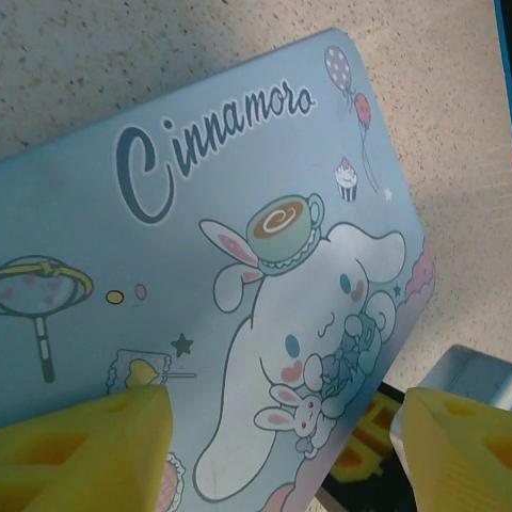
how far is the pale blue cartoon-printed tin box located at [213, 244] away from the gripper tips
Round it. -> about 2 inches
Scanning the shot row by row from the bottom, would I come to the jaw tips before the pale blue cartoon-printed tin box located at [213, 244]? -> yes
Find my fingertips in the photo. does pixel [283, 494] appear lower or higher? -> lower
